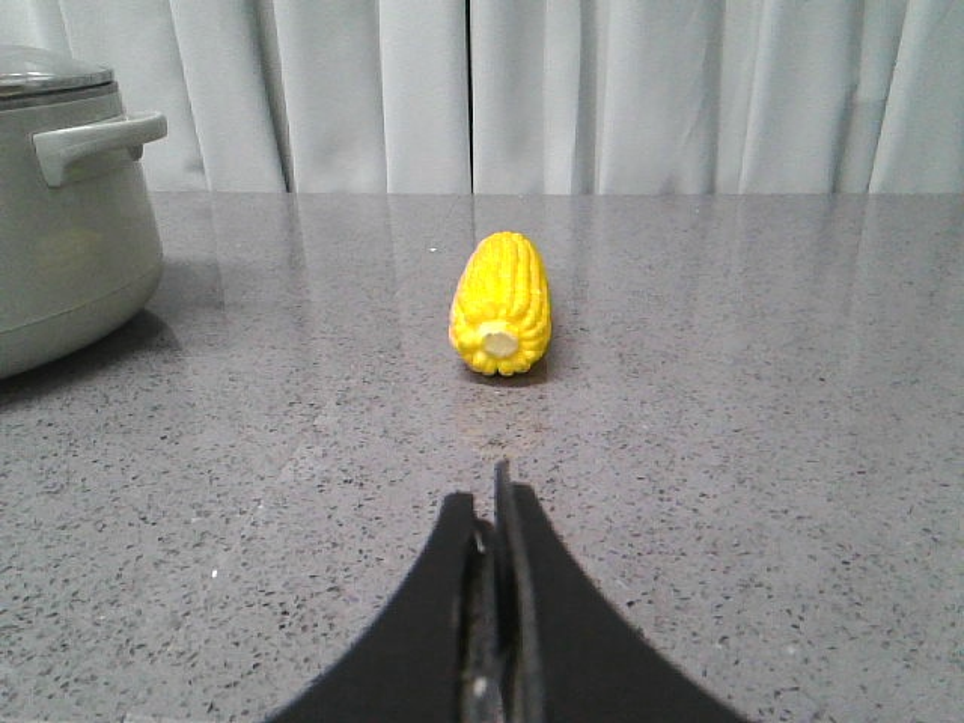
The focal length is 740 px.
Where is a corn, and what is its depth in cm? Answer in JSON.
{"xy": [500, 302], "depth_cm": 35.8}
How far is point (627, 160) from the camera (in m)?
0.743
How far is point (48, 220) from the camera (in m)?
0.355
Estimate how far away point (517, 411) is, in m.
0.345
